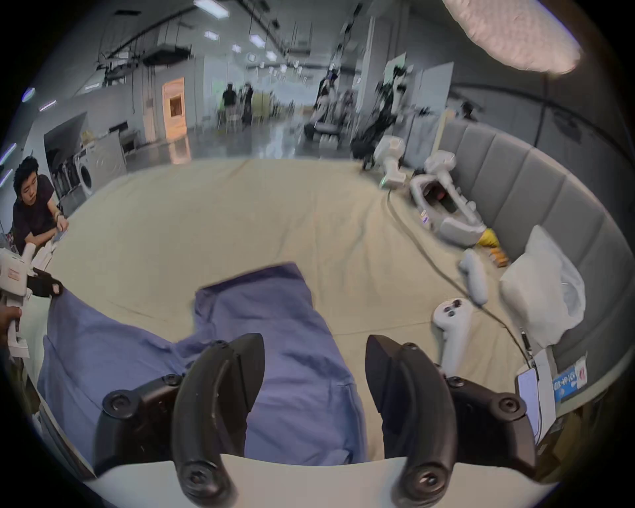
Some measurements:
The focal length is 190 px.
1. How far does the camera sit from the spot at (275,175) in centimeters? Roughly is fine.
59
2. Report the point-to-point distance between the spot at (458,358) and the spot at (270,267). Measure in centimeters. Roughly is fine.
32
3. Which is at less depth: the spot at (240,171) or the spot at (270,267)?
spot at (270,267)
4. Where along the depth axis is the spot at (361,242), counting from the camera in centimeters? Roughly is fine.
37
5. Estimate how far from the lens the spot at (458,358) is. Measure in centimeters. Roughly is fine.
19
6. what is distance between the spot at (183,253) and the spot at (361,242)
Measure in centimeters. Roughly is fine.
36
